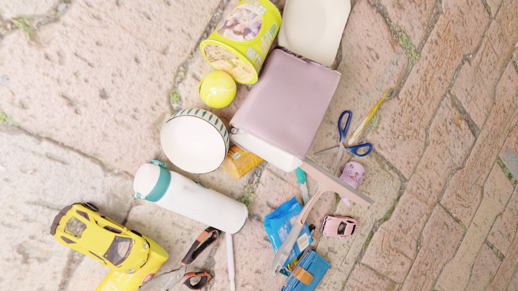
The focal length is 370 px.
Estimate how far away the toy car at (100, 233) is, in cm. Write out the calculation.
Edge pixels: (57, 213), (147, 259)
Physical size parallel to the image plane: about 16.0 cm
Size in the image = sqrt((147 - 57)^2 + (259 - 213)^2) = 101 px
Depth = focal length * physical size / size in the image = 370 * 16.0 / 101 = 58.6 cm
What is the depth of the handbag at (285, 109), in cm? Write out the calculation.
Edge pixels: (306, 58), (261, 157)
Physical size parallel to the image plane: about 20.2 cm
Size in the image = sqrt((306 - 261)^2 + (157 - 58)^2) = 109 px
Depth = focal length * physical size / size in the image = 370 * 20.2 / 109 = 68.6 cm
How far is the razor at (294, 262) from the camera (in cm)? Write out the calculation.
Edge pixels: (314, 225), (283, 274)
Physical size parallel to the image plane: about 14.3 cm
Size in the image = sqrt((314 - 283)^2 + (274 - 225)^2) = 58 px
Depth = focal length * physical size / size in the image = 370 * 14.3 / 58 = 91.2 cm
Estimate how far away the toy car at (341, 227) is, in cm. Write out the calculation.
Edge pixels: (321, 225), (356, 227)
Physical size parallel to the image plane: about 9.1 cm
Size in the image = sqrt((356 - 321)^2 + (227 - 225)^2) = 35 px
Depth = focal length * physical size / size in the image = 370 * 9.1 / 35 = 96.2 cm
